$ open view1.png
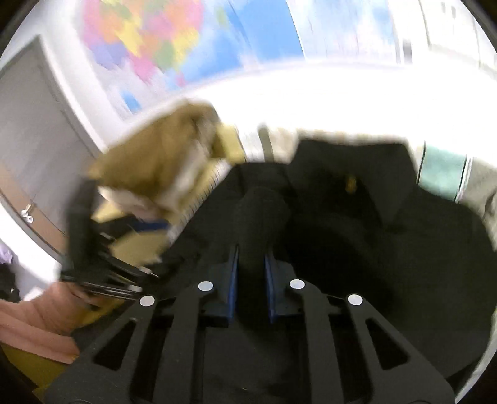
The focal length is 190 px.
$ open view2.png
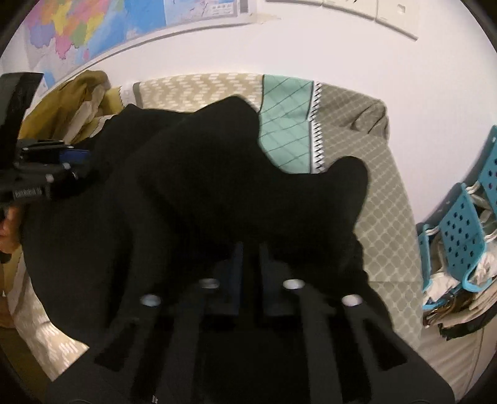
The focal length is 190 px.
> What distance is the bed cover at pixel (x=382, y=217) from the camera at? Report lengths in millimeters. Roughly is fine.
151
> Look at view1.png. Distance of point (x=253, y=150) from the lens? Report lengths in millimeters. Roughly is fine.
394
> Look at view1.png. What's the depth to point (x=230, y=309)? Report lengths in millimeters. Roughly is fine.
68
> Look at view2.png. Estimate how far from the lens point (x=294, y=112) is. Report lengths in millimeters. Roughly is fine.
288
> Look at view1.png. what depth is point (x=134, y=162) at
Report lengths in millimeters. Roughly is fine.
303
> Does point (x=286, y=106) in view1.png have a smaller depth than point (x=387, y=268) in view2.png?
No
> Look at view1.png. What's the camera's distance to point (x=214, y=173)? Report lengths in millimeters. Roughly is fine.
364
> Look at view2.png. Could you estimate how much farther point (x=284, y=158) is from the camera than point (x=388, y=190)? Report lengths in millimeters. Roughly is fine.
74
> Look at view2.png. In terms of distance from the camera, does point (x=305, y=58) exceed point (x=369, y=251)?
Yes
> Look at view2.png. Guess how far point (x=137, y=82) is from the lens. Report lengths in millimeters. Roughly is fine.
314
